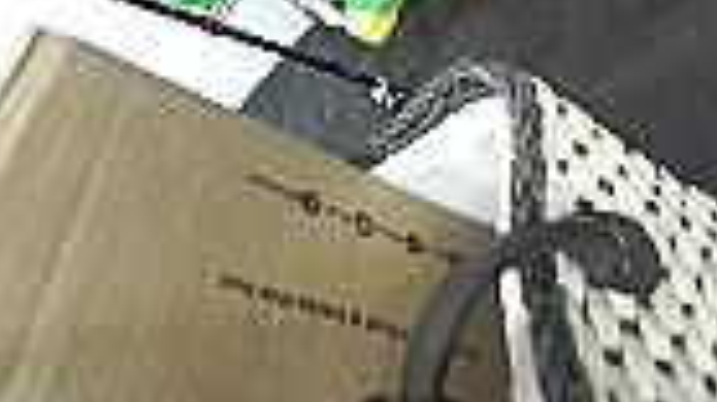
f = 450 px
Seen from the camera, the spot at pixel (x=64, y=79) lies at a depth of 15.0 centimeters.
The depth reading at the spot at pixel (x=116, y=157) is 15.1 centimeters.
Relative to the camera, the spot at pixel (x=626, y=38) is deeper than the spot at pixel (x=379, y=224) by 16.0 centimeters.
